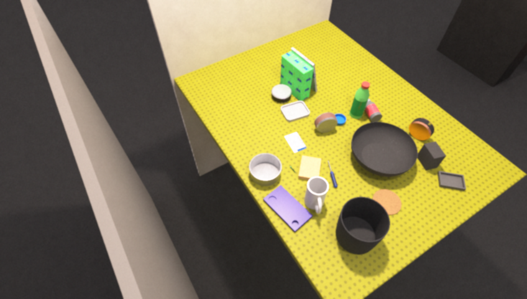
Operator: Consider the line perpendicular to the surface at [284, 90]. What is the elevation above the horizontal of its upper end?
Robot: 90°
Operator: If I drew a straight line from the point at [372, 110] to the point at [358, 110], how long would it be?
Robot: 60 mm
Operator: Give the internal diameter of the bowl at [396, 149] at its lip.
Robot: 226 mm
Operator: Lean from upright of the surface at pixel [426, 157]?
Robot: 0°
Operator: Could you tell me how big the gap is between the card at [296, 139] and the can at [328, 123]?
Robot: 69 mm
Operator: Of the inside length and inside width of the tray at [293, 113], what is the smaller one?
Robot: 75 mm
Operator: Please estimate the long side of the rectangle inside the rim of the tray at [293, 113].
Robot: 96 mm
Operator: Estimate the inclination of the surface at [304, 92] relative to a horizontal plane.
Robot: 90°
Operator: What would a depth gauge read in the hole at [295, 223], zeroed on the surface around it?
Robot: 10 mm
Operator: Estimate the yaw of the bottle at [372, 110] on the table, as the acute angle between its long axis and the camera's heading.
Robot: 14°
